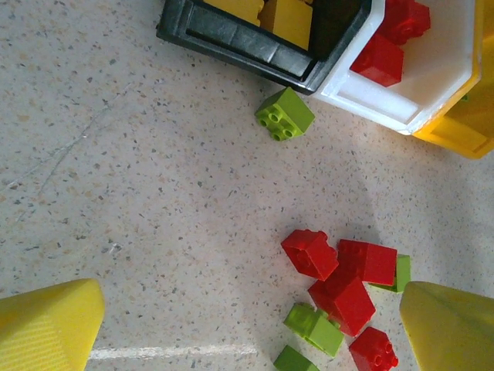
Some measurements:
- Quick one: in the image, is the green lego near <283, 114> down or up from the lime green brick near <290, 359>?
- Up
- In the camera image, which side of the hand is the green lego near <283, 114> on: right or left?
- Right
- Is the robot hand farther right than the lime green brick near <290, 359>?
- No
